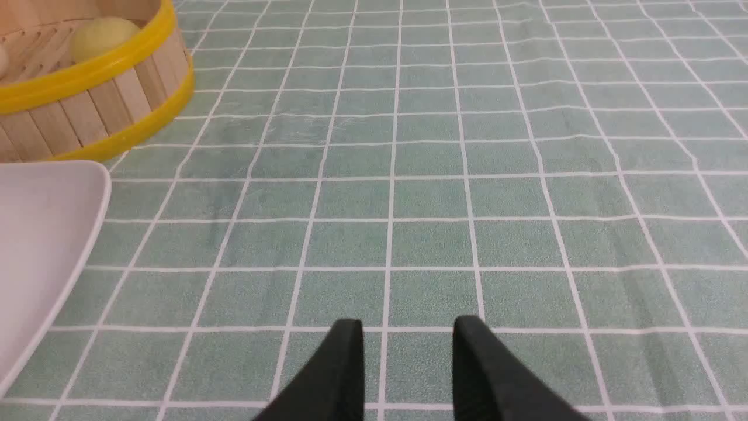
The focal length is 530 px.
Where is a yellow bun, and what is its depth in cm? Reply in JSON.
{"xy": [102, 34], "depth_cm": 39.2}
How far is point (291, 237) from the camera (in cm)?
31.1
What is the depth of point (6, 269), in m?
0.296
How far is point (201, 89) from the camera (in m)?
0.454
